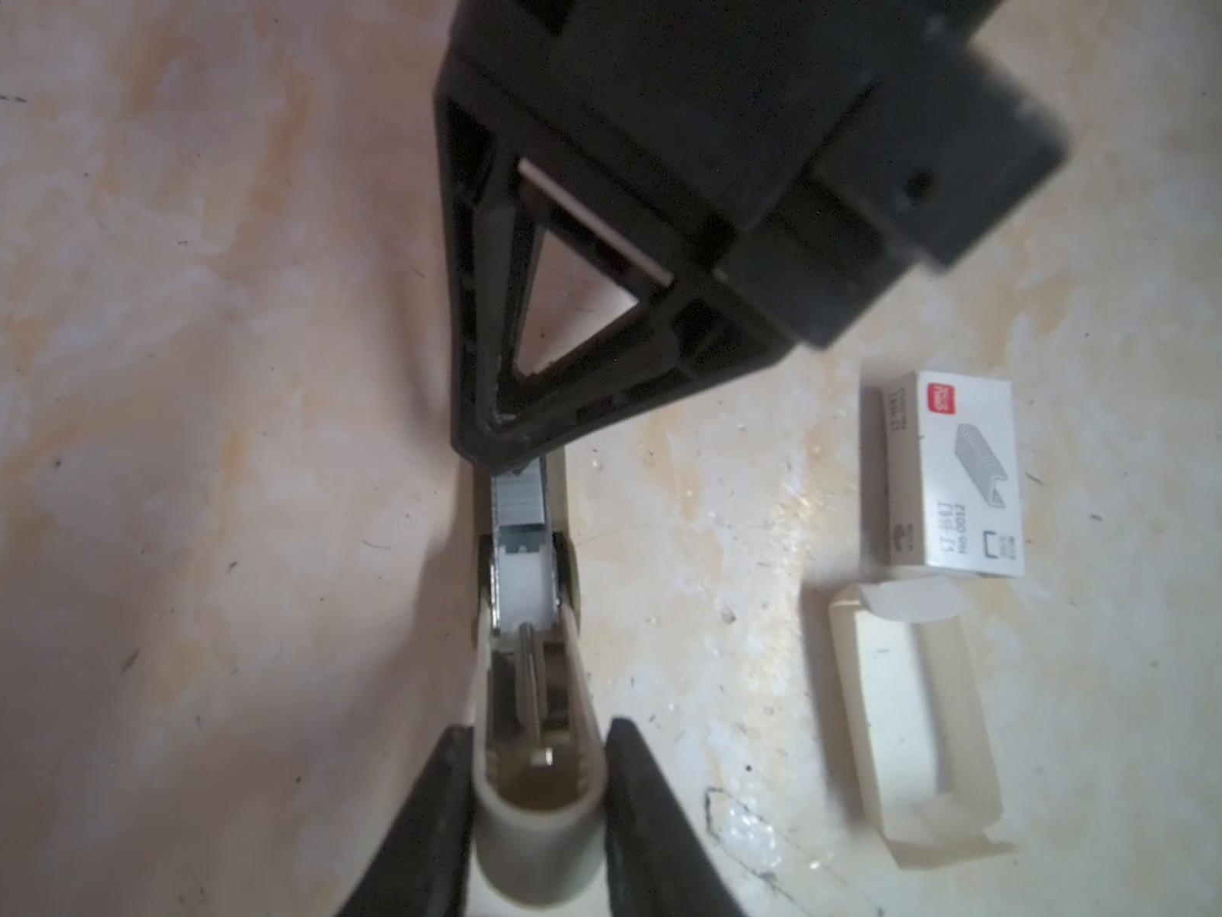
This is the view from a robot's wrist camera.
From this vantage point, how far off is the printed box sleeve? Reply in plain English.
The photo places the printed box sleeve at a depth of 5.9 in.

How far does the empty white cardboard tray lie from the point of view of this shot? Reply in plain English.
From the lens, the empty white cardboard tray is about 5.9 in away.

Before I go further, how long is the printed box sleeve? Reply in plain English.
Measured along its longest side, the printed box sleeve is about 2.2 in.

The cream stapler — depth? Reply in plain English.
The distance from the camera to the cream stapler is 2.9 in.

